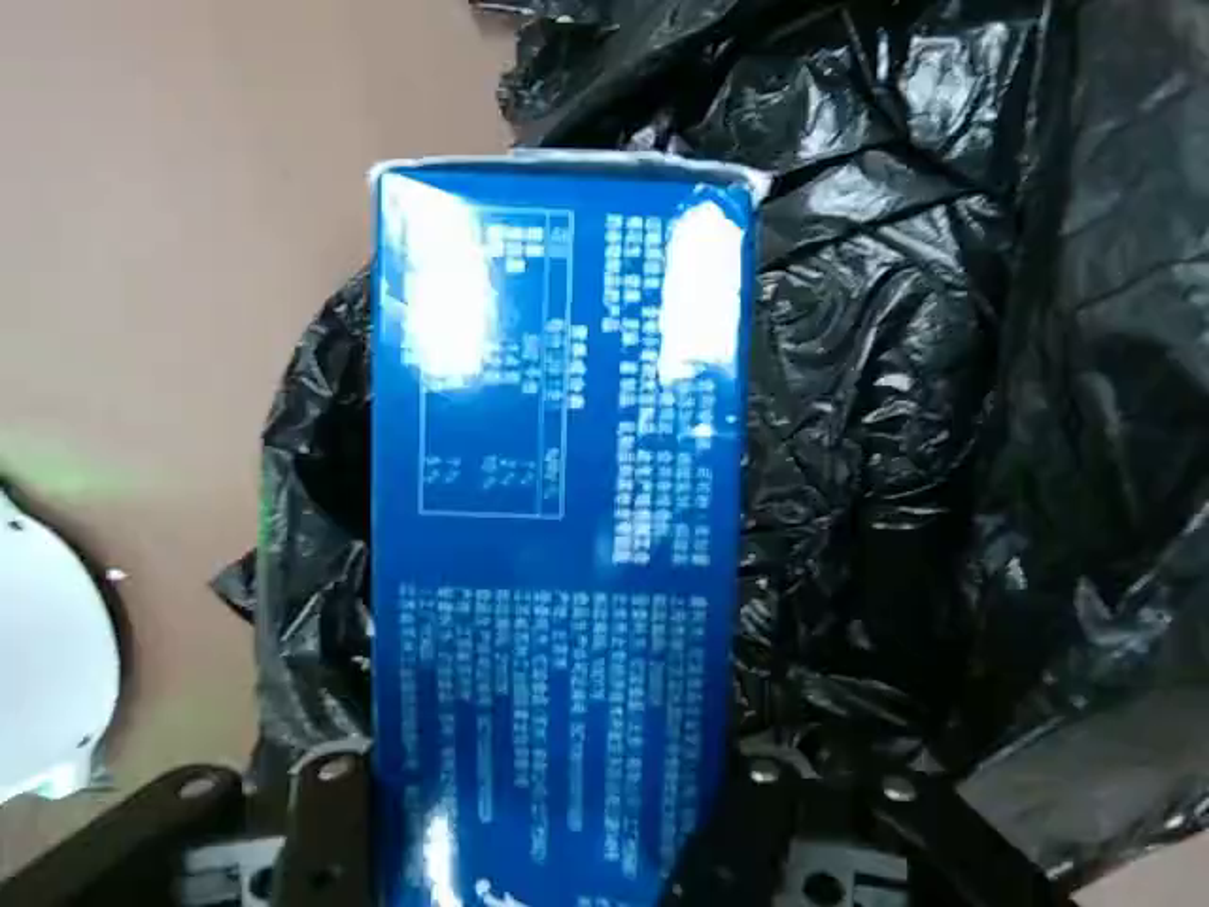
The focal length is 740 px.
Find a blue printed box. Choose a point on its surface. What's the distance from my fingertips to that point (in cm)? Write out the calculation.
Where the fingertips would meet: pixel (569, 701), depth ≈ 15.6 cm
Blue printed box: pixel (556, 509), depth ≈ 9.4 cm
Forward = object depth - fingertip depth = 9.4 - 15.6 = -6.2 cm
Right of the fingertips ≈ 0.2 cm
Down from the fingertips ≈ -4.5 cm
Total distance = √(forward² + right² + down²) = √((-6.2)² + 0.2² + (-4.5)²) = 7.7 cm
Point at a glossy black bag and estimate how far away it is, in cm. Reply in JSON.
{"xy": [907, 361], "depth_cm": 24.3}
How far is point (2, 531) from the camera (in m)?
0.384
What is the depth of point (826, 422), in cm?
25.2
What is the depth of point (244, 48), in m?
0.310
